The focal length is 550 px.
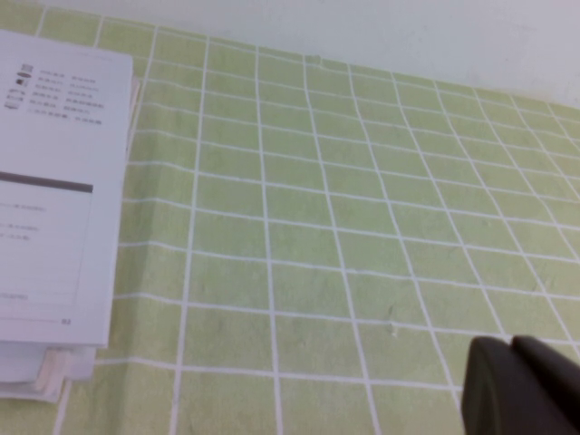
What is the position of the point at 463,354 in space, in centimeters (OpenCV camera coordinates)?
(10.3, 7.4, 32.6)

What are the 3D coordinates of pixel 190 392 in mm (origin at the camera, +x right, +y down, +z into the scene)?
(-46, 78, 263)

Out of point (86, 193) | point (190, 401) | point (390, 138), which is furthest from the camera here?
point (390, 138)

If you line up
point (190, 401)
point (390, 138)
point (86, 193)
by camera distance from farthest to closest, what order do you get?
1. point (390, 138)
2. point (86, 193)
3. point (190, 401)

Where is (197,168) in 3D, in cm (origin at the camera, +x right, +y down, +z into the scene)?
(-6.5, -4.4, 39.5)

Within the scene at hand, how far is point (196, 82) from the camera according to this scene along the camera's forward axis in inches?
19.13

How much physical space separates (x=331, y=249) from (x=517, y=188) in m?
0.21

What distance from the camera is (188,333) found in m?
0.29

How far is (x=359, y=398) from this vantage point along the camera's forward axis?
0.28 metres

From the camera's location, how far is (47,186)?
0.33 meters

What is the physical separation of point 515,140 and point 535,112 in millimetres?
85

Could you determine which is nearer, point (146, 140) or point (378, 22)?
point (146, 140)

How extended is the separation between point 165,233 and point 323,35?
0.32 m

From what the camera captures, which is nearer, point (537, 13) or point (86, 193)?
point (86, 193)

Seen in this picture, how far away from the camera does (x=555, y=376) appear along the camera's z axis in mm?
97

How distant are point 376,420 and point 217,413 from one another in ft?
0.27

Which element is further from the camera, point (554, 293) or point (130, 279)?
point (554, 293)

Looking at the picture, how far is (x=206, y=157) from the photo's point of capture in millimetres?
408

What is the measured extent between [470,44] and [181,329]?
454 millimetres

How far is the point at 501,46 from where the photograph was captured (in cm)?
58.3

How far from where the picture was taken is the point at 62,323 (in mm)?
263

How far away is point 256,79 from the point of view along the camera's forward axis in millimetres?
516

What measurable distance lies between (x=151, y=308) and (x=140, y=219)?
0.232ft
